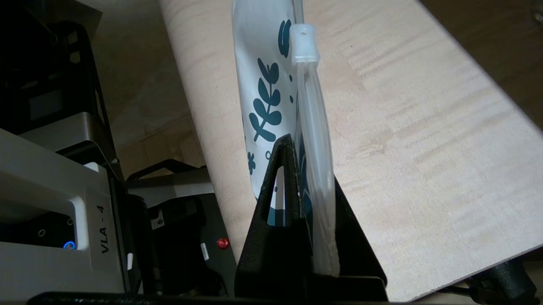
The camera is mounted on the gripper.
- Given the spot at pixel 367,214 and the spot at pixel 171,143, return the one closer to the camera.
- The spot at pixel 367,214.
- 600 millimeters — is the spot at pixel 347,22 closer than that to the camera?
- Yes.
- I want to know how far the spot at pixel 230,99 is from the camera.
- 211 millimeters.
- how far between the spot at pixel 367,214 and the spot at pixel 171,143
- 1056 millimeters.
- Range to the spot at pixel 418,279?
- 147 millimeters.
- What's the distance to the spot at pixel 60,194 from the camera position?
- 287 millimeters.
